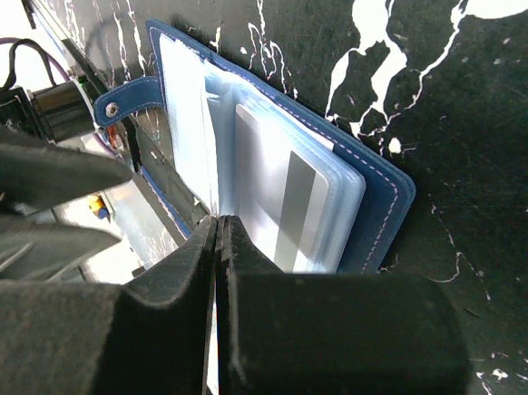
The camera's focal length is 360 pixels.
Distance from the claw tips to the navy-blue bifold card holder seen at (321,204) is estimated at 5.0 cm.
